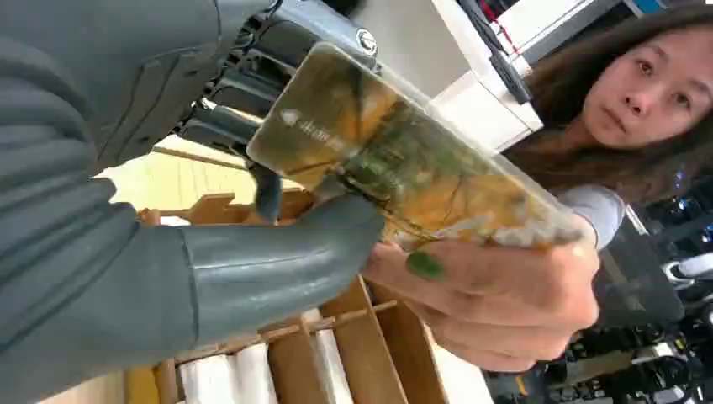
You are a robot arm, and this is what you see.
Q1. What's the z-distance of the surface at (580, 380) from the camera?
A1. 165.5 cm.

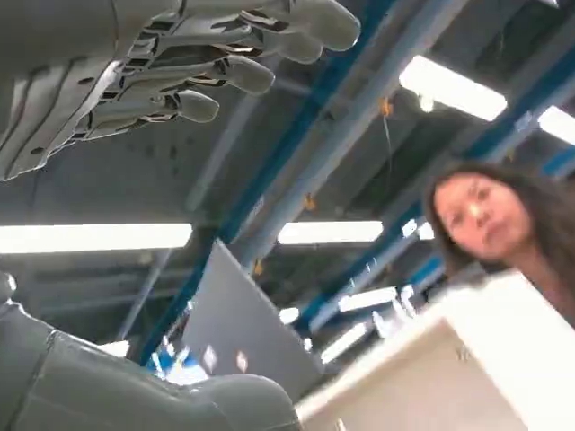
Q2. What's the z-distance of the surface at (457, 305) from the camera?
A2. 38.6 cm.

